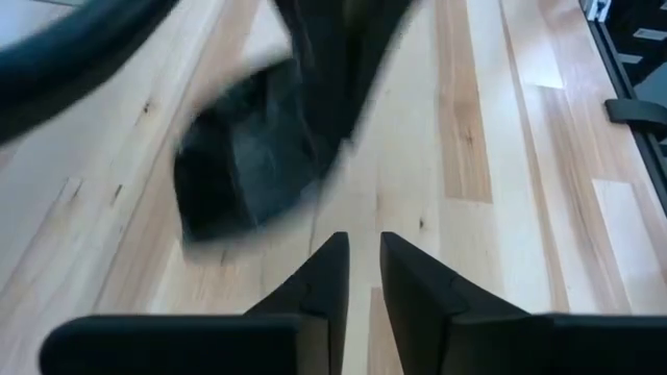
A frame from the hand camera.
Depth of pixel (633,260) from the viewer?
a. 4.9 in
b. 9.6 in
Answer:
b.
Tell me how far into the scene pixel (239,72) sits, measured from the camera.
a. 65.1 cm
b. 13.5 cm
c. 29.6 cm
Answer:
c.
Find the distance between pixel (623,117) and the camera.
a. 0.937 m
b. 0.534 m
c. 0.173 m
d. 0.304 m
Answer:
d.
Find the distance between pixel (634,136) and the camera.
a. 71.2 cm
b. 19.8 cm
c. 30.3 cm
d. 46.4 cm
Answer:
c.
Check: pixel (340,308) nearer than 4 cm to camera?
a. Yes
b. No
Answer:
b.
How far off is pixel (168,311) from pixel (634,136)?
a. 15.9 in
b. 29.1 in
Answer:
a.
